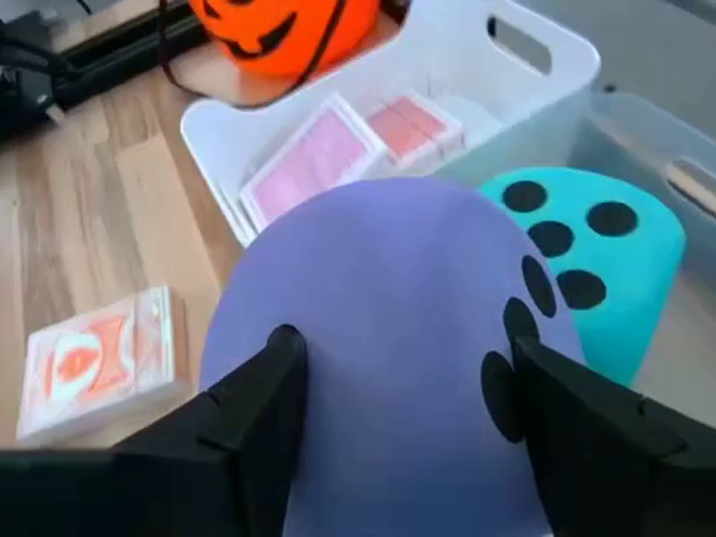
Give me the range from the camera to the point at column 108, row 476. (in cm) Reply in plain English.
That's 3.6 centimetres.
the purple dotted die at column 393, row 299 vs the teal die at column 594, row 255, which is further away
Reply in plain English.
It's the teal die.
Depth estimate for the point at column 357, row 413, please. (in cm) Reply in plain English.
The depth is 8.9 centimetres.
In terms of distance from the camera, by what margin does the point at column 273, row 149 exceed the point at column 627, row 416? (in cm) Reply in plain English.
25.3 centimetres more distance.
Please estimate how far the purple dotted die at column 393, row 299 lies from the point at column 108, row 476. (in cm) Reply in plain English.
Looks like 6.6 centimetres.
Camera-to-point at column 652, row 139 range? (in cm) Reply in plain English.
It's roughly 21.7 centimetres from the lens.
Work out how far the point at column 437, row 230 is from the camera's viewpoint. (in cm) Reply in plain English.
That's 10.7 centimetres.
